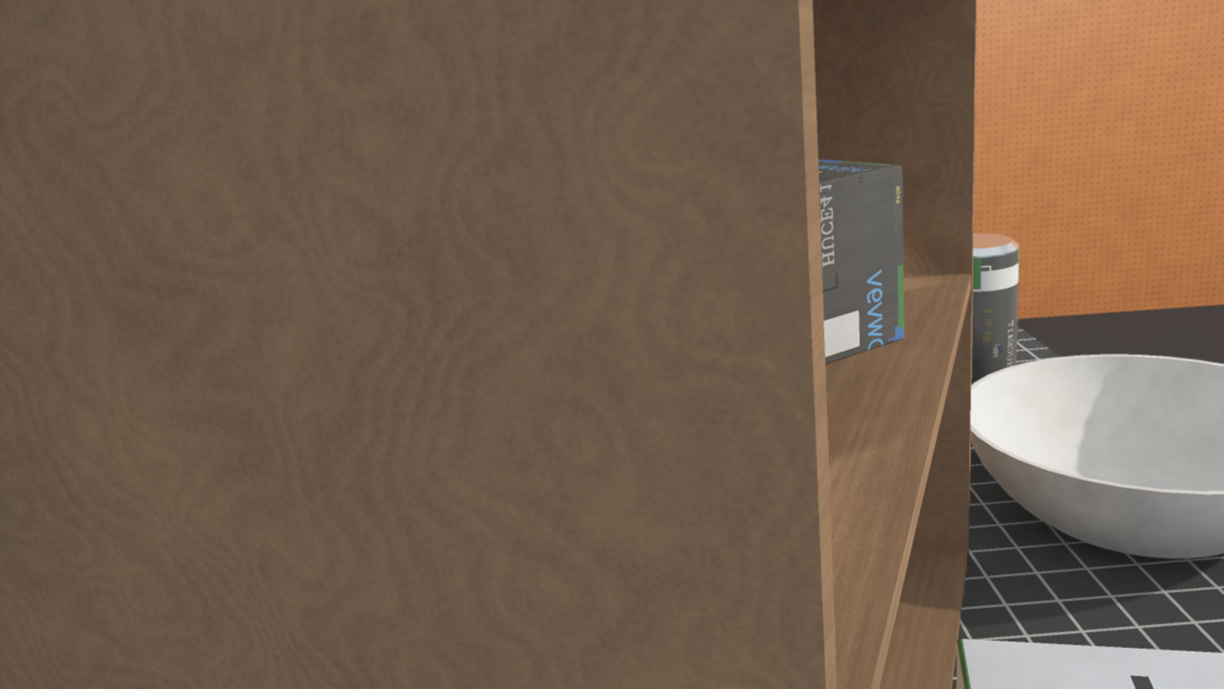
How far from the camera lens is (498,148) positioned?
130 mm

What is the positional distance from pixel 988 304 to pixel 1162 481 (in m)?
0.144

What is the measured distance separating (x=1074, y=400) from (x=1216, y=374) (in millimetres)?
78

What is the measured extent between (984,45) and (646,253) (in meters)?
3.118

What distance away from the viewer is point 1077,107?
2.924m

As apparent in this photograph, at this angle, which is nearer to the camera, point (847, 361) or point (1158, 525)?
point (847, 361)

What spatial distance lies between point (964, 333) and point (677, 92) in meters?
0.387

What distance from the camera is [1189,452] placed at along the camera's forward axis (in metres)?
0.566

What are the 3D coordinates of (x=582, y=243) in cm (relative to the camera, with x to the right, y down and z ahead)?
(-0.4, -1.4, 13.0)

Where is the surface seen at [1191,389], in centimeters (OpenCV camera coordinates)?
(35.1, 2.7, 57.6)

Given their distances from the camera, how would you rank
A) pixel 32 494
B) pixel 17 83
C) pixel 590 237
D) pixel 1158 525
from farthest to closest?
pixel 1158 525 → pixel 32 494 → pixel 17 83 → pixel 590 237

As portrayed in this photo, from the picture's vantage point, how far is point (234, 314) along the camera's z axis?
0.160 metres

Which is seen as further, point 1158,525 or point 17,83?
point 1158,525

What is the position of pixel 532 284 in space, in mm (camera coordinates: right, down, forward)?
(-11, -9, 135)

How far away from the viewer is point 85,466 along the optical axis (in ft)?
0.620

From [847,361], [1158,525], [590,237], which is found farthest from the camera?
[1158,525]

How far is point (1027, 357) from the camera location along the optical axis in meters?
0.788

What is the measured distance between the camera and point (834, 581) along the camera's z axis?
219 mm

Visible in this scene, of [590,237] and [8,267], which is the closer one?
[590,237]

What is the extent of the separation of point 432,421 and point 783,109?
0.240ft

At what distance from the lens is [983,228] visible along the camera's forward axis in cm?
306.3

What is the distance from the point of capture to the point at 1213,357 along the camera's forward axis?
2.655 metres

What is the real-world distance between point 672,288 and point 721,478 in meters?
0.028
